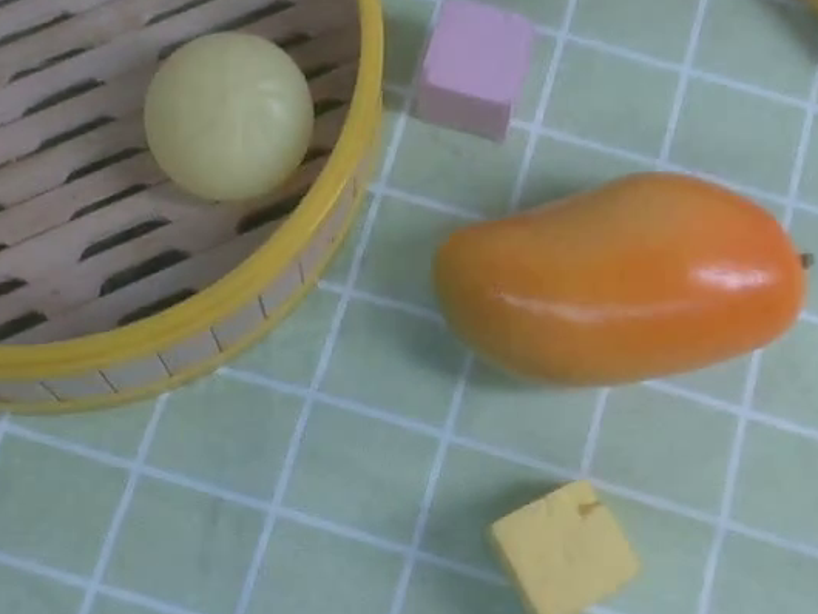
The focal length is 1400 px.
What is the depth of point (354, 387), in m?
0.484
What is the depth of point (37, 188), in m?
0.474
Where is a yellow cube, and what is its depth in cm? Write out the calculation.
Pixel: (562, 548)
Edge pixels: (512, 580), (617, 525)
Span in the image = sqrt((617 - 512)^2 + (580 - 525)^2) = 119 px
True span ≈ 3.7 cm
Depth = focal length * true span / span in the image = 1400 * 3.7 / 119 = 43.5 cm
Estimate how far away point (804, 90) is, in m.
0.519
